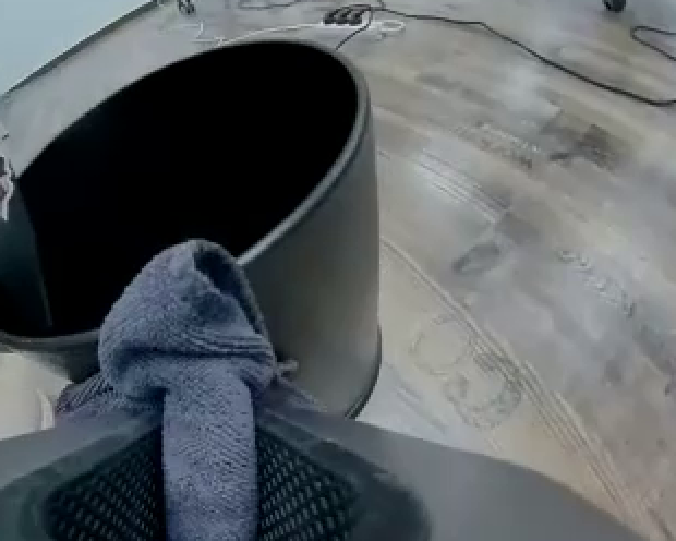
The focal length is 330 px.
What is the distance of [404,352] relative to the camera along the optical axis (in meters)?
0.320

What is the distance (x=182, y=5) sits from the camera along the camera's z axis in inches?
66.17

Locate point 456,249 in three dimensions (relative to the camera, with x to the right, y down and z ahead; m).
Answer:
(0.130, -0.021, 0.379)

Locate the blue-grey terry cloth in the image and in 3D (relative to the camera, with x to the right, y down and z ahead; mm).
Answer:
(197,343), at (-38, 21, 86)

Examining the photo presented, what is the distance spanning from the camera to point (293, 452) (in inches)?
3.09

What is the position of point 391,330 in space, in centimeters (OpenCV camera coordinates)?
(5.2, 5.7, 33.4)

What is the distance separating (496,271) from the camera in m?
0.359

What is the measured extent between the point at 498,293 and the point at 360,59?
60.5 cm

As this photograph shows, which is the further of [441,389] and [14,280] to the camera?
[441,389]

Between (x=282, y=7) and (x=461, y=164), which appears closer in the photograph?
(x=461, y=164)

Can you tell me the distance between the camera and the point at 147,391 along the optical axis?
8.3 cm

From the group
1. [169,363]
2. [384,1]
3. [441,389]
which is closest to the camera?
[169,363]

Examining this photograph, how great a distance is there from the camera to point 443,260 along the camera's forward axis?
1.226 ft

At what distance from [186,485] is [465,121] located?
1.887 ft

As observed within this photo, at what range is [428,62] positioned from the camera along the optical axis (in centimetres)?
64.2

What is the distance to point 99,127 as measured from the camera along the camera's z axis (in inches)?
6.52

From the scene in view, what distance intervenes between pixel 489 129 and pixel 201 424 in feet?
1.803

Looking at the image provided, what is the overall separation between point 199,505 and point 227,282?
0.204 feet
